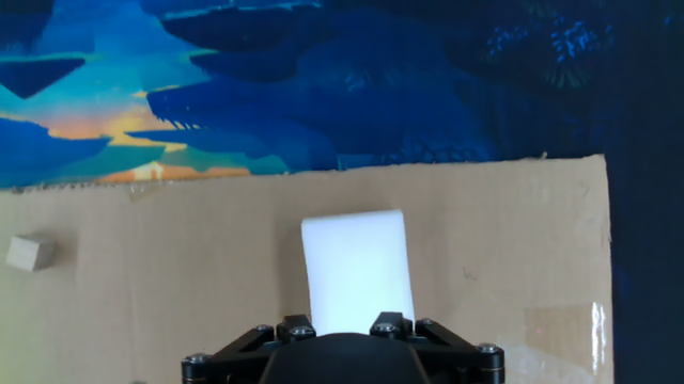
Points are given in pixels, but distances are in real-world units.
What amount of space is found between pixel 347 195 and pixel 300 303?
0.088 metres

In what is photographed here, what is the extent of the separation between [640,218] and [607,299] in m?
0.065

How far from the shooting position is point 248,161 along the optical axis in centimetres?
35.8

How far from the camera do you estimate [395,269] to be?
32.3 centimetres

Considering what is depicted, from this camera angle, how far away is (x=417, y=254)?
35.7cm

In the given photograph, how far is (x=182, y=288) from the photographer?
0.358 meters

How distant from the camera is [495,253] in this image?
357mm

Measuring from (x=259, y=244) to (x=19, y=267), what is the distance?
0.540 ft

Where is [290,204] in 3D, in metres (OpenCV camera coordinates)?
(-0.041, 0.004, 0.356)

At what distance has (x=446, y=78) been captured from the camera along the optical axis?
0.354 metres

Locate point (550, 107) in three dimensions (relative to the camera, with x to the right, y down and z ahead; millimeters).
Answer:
(150, -67, 354)

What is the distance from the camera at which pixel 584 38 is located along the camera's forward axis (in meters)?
0.352

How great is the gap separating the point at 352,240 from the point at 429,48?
152 millimetres

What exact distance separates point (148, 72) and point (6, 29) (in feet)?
0.359

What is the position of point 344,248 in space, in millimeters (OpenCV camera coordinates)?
(-1, 33, 324)

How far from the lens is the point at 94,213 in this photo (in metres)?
0.356

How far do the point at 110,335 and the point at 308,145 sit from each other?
8.02 inches

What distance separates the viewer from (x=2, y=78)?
35.5 centimetres
